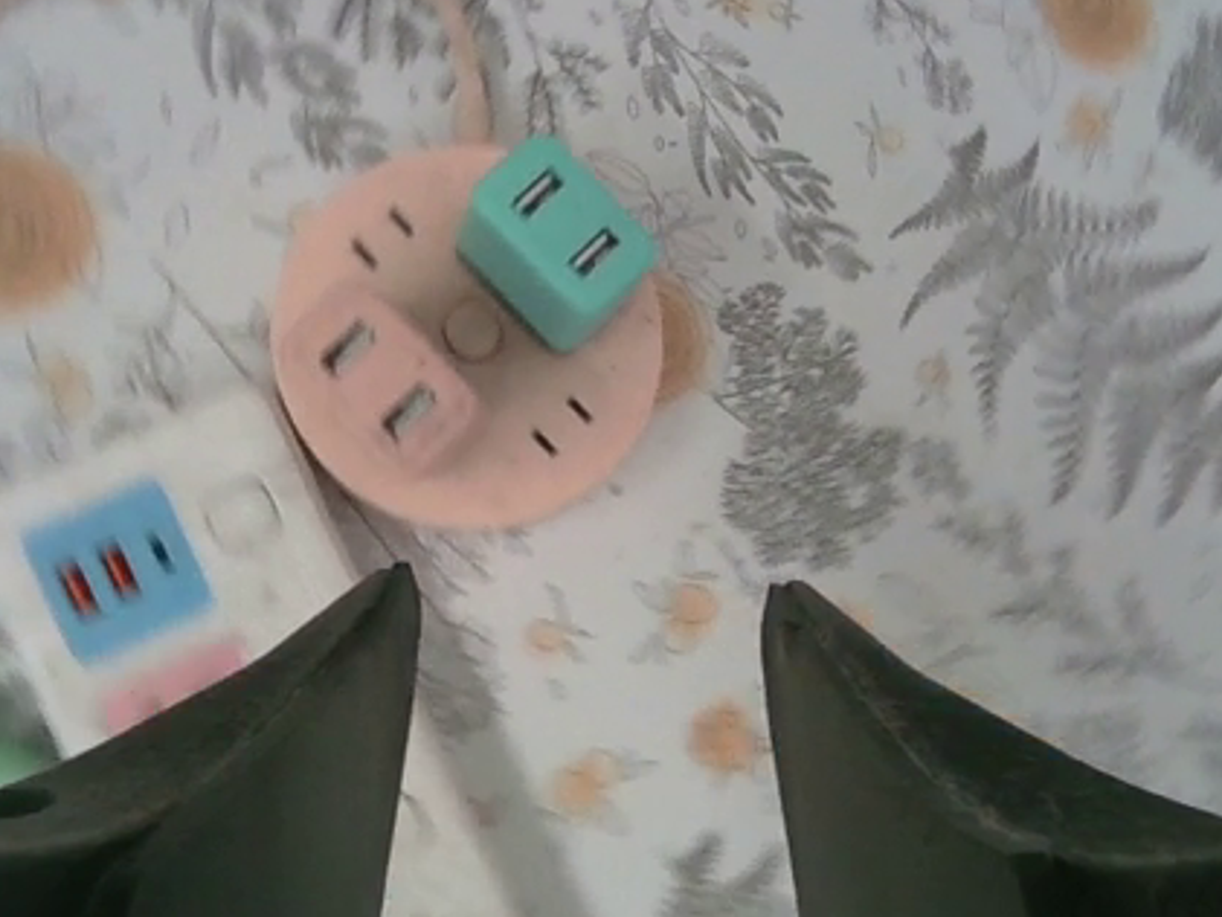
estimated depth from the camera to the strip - 27.5 cm
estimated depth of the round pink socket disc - 29.2 cm
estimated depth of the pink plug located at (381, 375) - 23.7 cm
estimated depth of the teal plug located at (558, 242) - 25.2 cm
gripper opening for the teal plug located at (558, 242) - 4.1 cm
